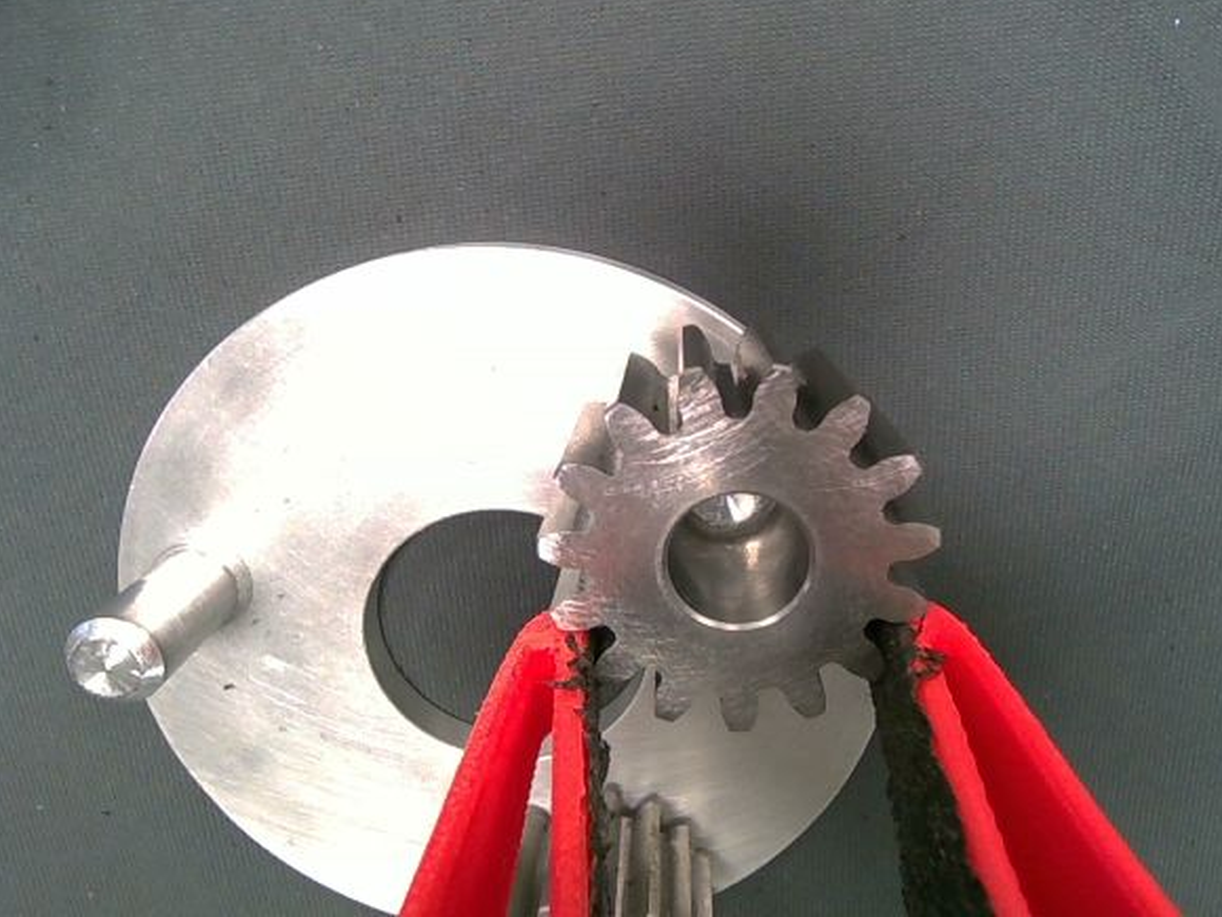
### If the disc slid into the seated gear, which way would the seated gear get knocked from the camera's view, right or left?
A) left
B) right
B

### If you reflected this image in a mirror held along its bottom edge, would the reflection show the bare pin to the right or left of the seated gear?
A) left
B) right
A

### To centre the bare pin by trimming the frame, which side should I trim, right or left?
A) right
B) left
A

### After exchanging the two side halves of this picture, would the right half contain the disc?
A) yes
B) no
A

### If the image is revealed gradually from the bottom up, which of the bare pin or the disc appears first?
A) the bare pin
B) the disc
A

